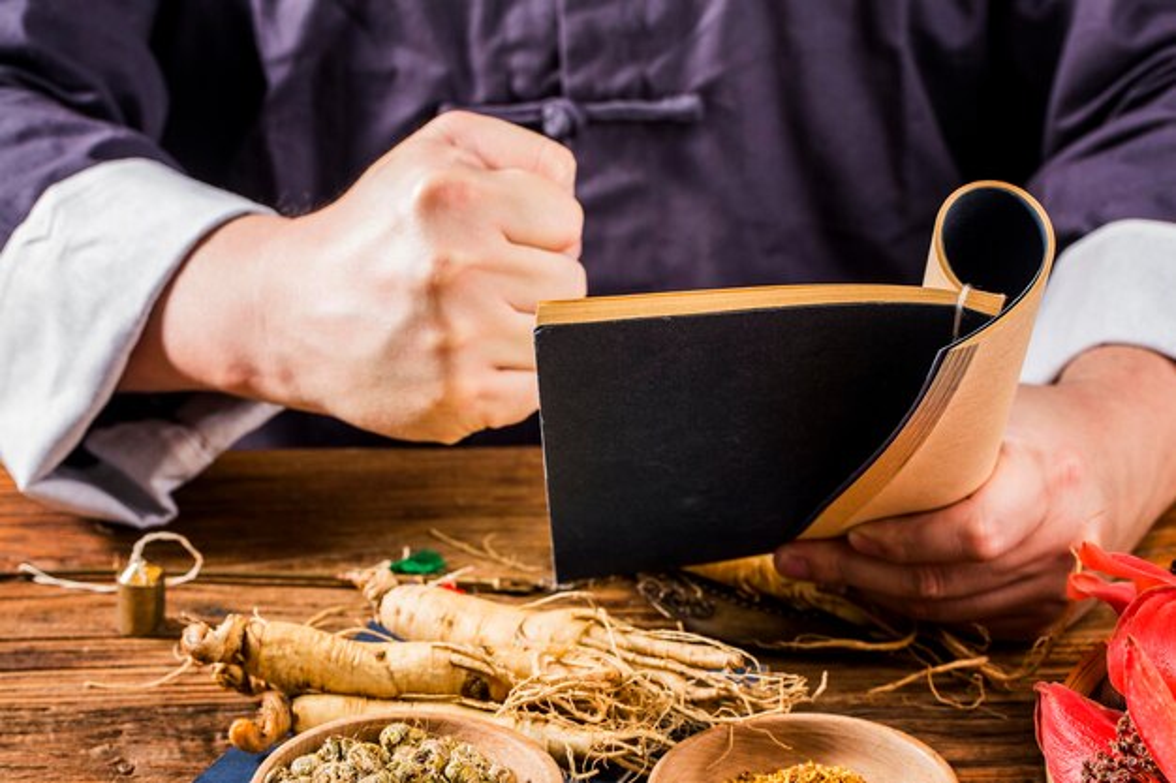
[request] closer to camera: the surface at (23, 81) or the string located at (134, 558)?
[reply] the string located at (134, 558)
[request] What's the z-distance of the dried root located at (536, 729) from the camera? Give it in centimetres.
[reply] roughly 57.6 centimetres
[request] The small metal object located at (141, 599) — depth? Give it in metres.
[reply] roughly 0.632 metres
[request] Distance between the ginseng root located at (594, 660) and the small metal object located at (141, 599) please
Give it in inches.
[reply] roughly 5.8 inches
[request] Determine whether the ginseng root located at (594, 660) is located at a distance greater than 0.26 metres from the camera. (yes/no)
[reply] yes
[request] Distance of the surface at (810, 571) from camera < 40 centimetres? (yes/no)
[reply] no
